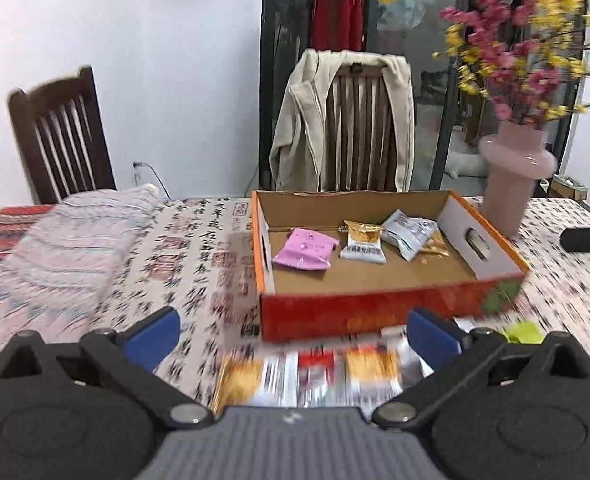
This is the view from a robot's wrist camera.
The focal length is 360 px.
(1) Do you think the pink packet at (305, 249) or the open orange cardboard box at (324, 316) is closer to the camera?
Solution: The open orange cardboard box.
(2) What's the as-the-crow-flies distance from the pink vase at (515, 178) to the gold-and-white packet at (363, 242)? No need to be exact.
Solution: Close to 29 cm.
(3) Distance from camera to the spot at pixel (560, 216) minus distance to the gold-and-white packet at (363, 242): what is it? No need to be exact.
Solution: by 13 cm
